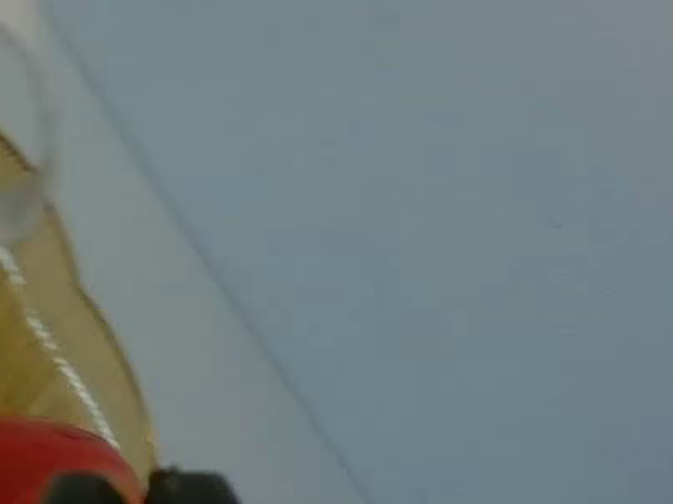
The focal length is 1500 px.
The point at x=214, y=57 is how far from the camera (cm)? Approximately 66.0 cm.
Is the point at x=319, y=126 less than 100 cm away from where the picture was taken? Yep.
Of the point at x=92, y=361 and the point at x=266, y=449, which sits deeper in the scene? The point at x=266, y=449.
Seen from the camera, which is farther off, the point at x=545, y=117 or the point at x=349, y=489? The point at x=349, y=489.
For this image, determine the depth of the point at x=558, y=24. Report lengths in cm. Approximately 65.5 cm.
Could you tell me how far apart the point at x=545, y=117 and the point at x=92, y=361 really are (cm)? Approximately 27.6 cm.
